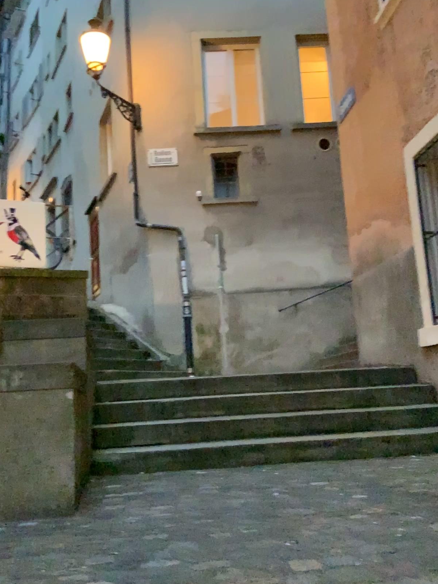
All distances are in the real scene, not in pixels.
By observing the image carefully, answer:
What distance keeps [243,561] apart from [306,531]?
39 centimetres

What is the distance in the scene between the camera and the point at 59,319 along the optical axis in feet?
12.7

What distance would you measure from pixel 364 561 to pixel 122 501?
1425mm

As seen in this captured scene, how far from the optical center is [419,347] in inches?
192

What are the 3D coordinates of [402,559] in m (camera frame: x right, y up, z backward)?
(0.50, -0.73, -1.61)

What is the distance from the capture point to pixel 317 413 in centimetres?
440

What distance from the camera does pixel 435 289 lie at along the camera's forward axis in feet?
15.8

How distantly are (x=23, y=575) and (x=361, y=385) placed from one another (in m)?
3.59

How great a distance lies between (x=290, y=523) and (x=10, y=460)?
1229mm

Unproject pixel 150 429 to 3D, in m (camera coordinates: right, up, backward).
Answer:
(-0.50, -1.00, -4.26)

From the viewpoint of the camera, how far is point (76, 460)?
2576 mm

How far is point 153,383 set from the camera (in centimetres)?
487

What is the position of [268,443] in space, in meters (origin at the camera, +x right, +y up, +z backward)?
(0.34, -1.04, -4.01)

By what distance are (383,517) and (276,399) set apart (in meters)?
2.53

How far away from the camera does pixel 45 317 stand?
12.7 ft

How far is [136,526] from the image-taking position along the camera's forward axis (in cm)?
217

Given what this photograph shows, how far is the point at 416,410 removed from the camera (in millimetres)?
4435
